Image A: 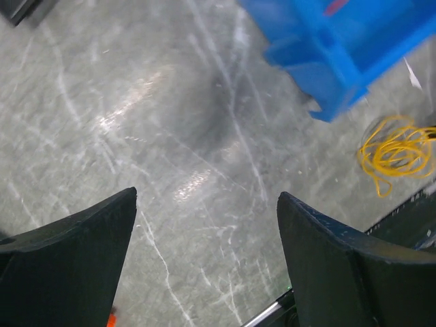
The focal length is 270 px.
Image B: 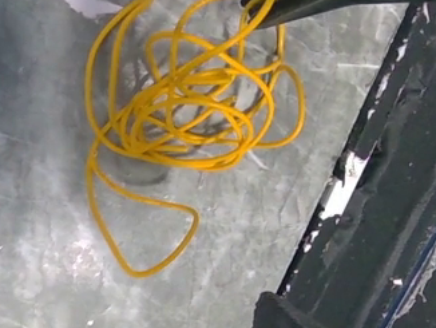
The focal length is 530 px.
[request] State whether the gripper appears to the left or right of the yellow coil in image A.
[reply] Left
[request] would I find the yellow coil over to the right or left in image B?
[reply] Left
